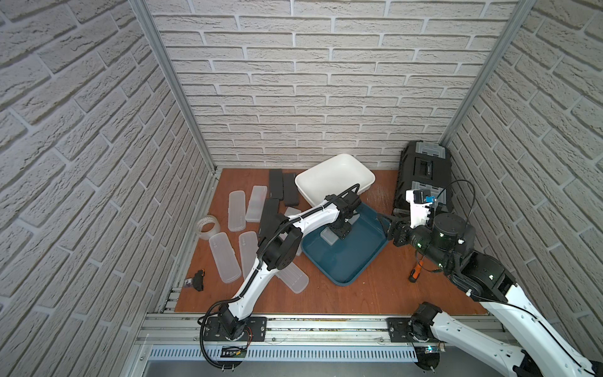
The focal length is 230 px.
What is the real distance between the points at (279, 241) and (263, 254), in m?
0.053
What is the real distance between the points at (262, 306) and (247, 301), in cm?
21.0
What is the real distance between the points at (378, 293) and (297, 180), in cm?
59.3
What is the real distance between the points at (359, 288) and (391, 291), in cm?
11.6
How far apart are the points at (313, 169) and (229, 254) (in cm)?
54.9
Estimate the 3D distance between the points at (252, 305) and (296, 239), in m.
0.264
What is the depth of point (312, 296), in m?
0.833
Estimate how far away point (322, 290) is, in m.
0.844
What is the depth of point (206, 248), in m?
0.939
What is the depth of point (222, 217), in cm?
103.3
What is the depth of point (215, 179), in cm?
120.7
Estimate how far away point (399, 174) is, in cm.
106.8
